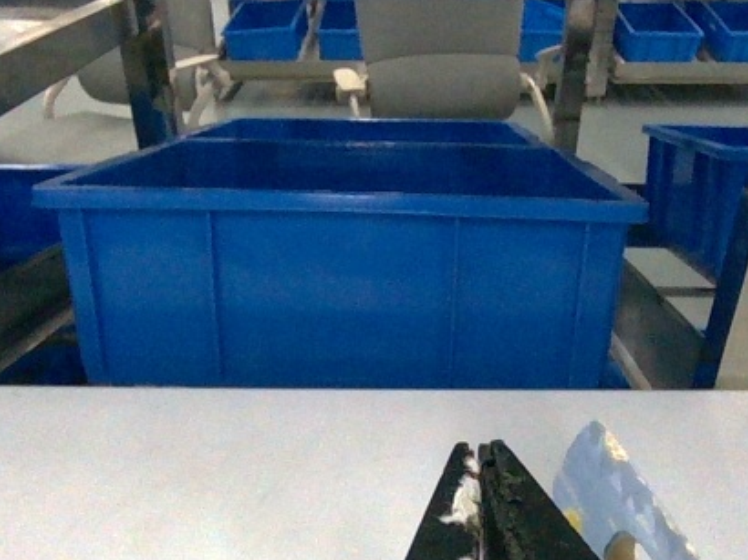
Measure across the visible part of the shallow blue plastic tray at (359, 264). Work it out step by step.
Actual span: about 42.2 cm
Opposite edges: (67, 260), (620, 268)
Apparent span = sqrt((620 - 67)^2 + (268 - 260)^2) = 553 px
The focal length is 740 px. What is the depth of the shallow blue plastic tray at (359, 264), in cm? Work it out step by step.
Depth = focal length * actual span / apparent span = 740 * 42.2 / 553 = 56.5 cm
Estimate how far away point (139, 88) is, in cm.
106.6
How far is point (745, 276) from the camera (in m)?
0.487
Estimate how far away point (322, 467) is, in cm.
46.4
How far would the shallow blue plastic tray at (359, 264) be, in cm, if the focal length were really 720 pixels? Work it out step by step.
Depth = focal length * actual span / apparent span = 720 * 42.2 / 553 = 54.9 cm
